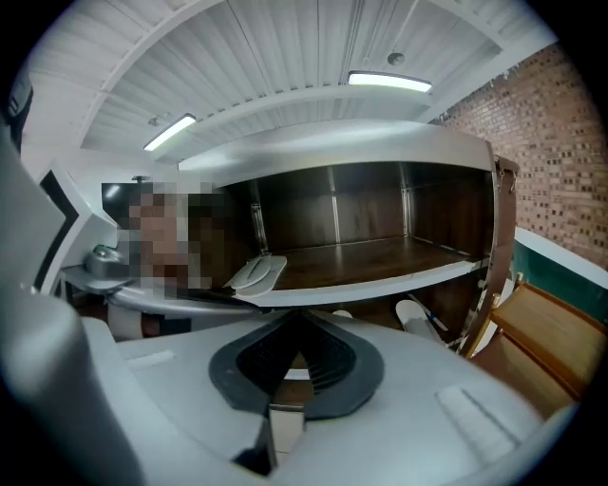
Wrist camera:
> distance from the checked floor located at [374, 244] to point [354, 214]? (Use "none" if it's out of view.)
none
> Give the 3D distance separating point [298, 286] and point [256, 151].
About 280 mm.
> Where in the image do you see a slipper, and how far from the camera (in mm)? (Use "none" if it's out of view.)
[256, 272], 357 mm
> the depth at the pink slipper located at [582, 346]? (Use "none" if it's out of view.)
none
